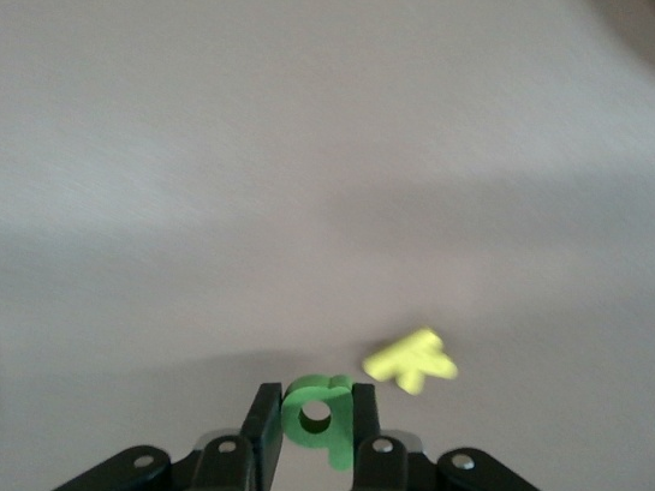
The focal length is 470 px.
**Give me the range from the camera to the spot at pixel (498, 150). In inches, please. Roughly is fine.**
It's about 8 in away.

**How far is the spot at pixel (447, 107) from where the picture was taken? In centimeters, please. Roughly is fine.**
It's about 19 cm away.

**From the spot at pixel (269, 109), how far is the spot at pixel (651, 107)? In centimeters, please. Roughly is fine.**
Just about 16 cm.

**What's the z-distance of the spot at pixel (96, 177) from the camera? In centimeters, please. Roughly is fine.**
Close to 20 cm.

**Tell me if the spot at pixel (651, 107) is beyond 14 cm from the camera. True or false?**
true

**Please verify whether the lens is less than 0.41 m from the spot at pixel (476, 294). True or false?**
true

